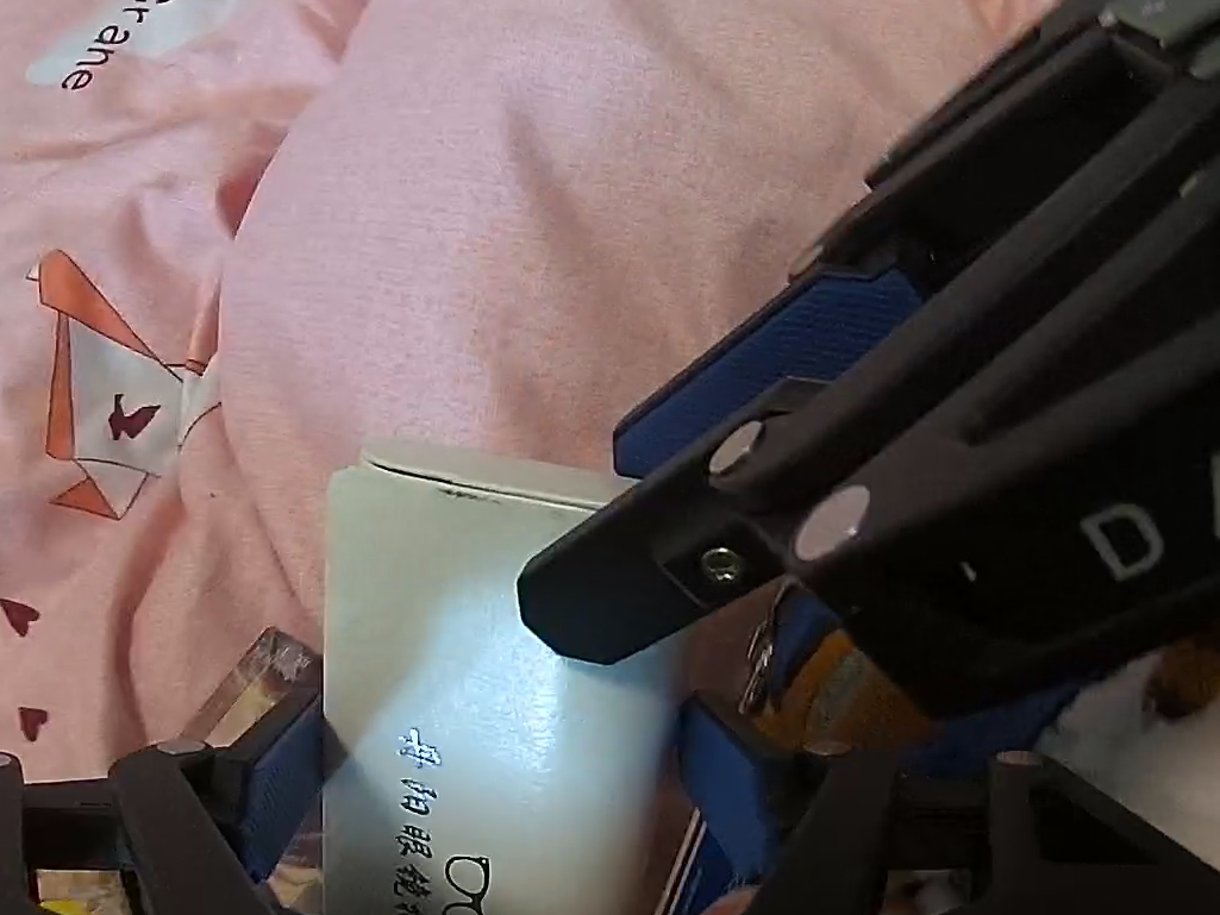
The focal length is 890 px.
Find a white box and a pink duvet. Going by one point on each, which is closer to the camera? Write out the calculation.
White box: at (495, 715), depth ≈ 11.9 cm
Pink duvet: at (31, 204), depth ≈ 30.4 cm
Depths: 11.9 < 30.4
Closer to the camera: white box
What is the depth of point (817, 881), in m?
0.070
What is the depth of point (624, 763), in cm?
11.8
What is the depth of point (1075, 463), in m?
0.045
